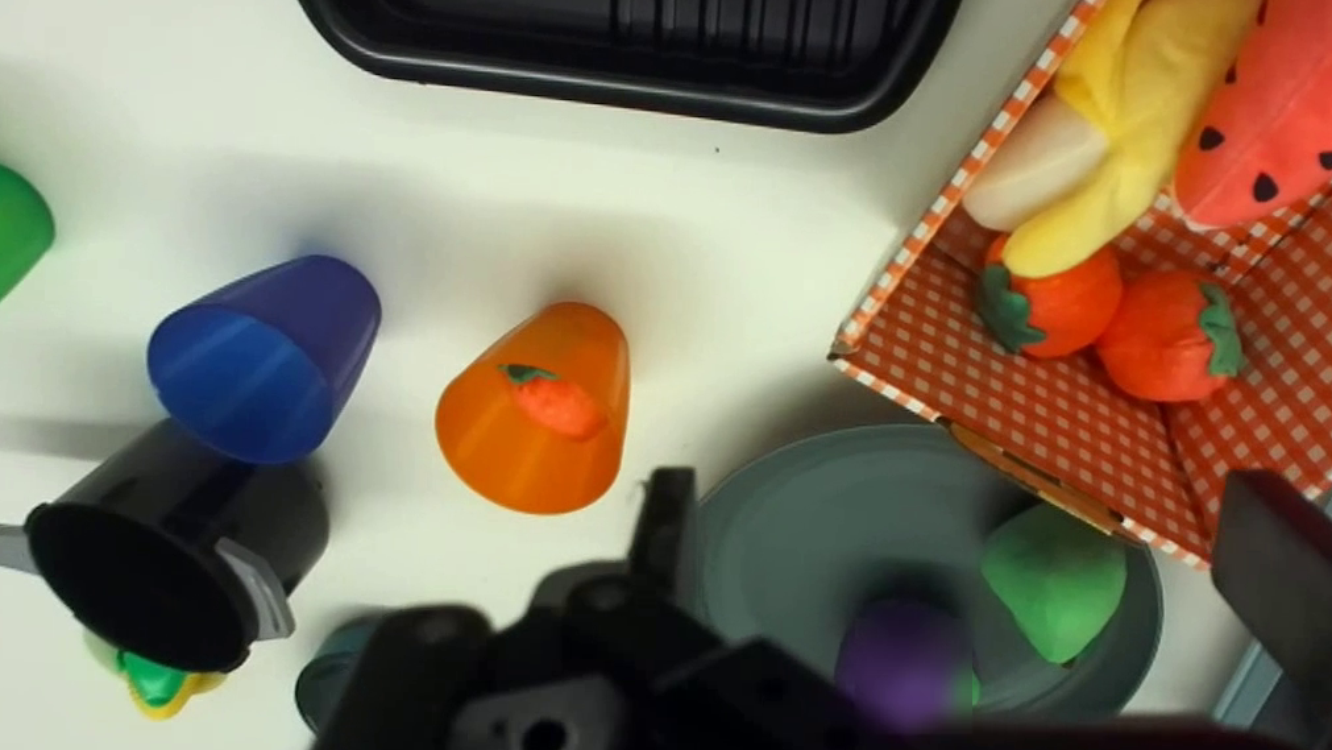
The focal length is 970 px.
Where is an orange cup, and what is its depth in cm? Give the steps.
Location: (530, 415)
Opposite edges: (472, 487), (626, 347)
Size in pixels = sqrt((626 - 472)^2 + (487 - 347)^2) = 208 px
Physical size ≈ 9.0 cm
Distance from the camera = focal length * physical size / size in pixels = 970 * 9.0 / 208 = 42.0 cm
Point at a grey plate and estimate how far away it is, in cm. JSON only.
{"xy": [863, 510], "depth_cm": 48.9}
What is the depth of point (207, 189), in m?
0.437
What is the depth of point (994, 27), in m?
0.366
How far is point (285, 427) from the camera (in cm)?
42.5
